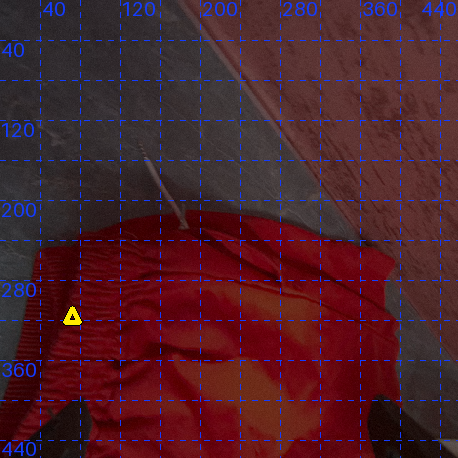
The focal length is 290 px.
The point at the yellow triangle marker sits 0.118 m from the gripper's fingertips.
